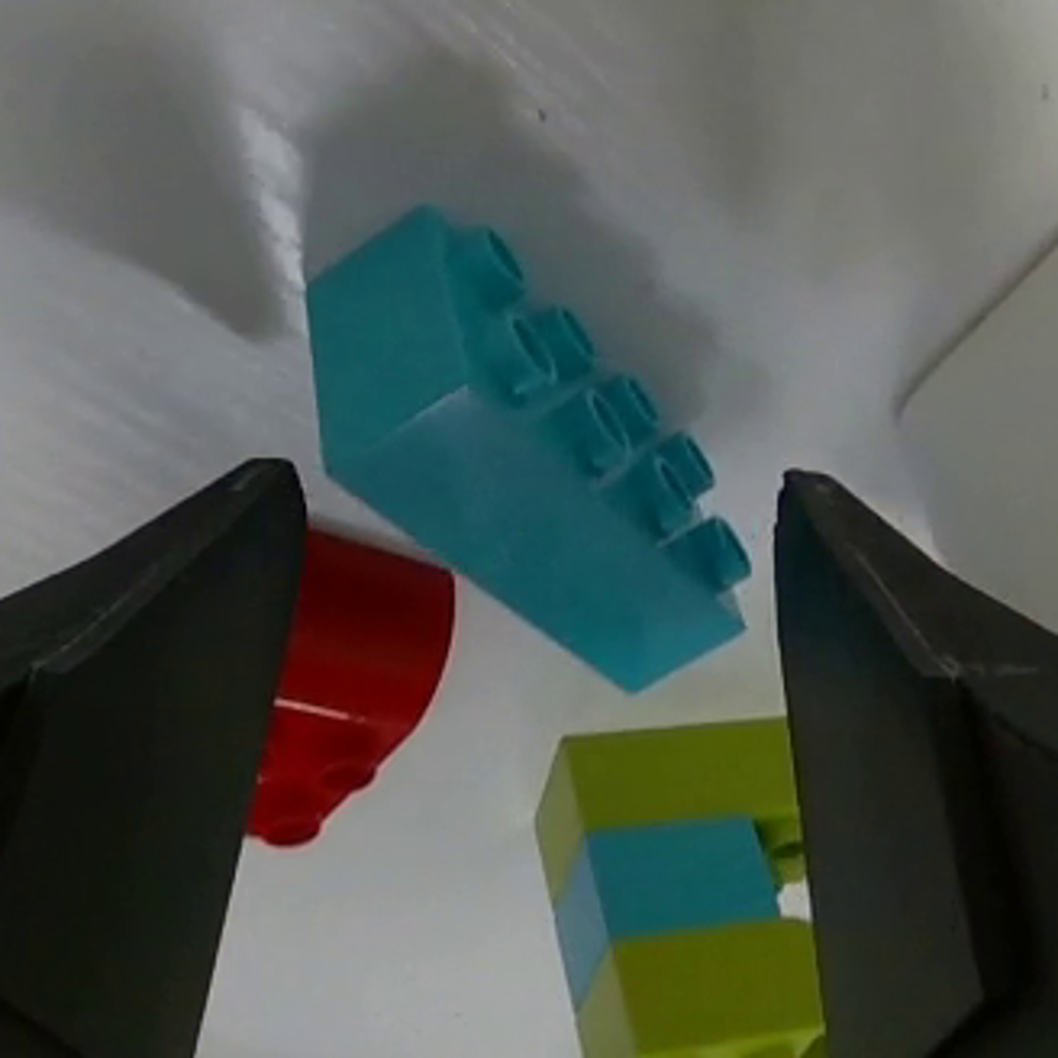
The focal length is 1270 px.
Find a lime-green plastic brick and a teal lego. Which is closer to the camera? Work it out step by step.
Lime-green plastic brick: pixel (695, 769), depth ≈ 23.3 cm
Teal lego: pixel (475, 420), depth ≈ 13.3 cm
Compare the depths: 13.3 < 23.3
Answer: teal lego
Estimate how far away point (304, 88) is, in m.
0.137
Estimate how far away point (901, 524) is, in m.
0.213
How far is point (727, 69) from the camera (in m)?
0.147
